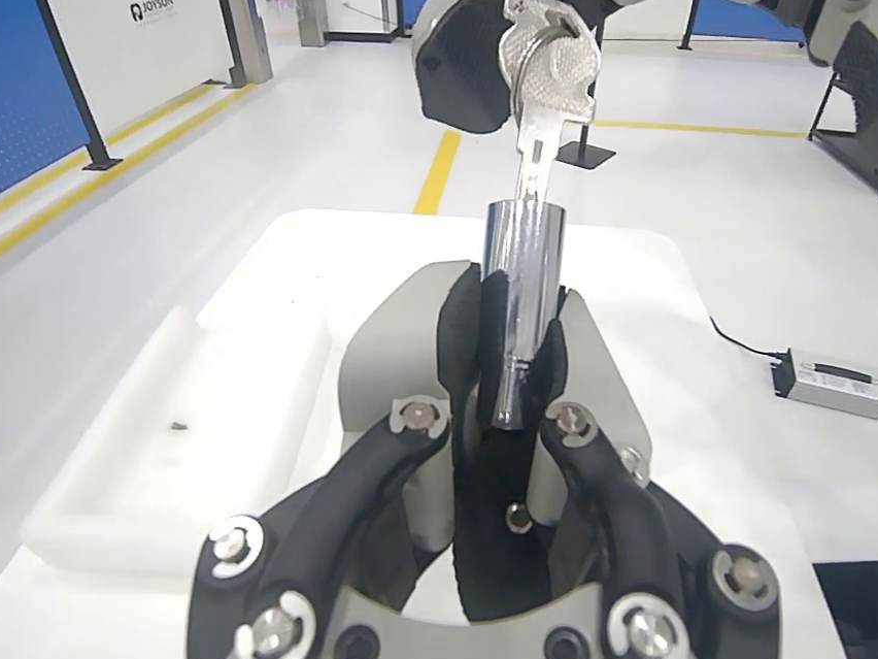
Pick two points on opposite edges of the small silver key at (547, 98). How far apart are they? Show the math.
Real size ≈ 2.1 cm
Edges: (511, 94), (594, 104)
Apparent size = √((594 − 511)² + (104 − 94)²) = 84 px
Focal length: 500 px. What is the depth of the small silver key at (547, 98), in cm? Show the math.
Distance from the camera = focal length × real size / apparent size = 500 × 2.1 / 84 = 12.5 cm
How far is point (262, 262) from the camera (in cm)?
65.7
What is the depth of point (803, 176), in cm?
241.5
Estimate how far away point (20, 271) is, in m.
1.73
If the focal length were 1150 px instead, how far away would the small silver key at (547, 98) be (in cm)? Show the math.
Distance from the camera = focal length × real size / apparent size = 1150 × 2.1 / 84 = 28.8 cm
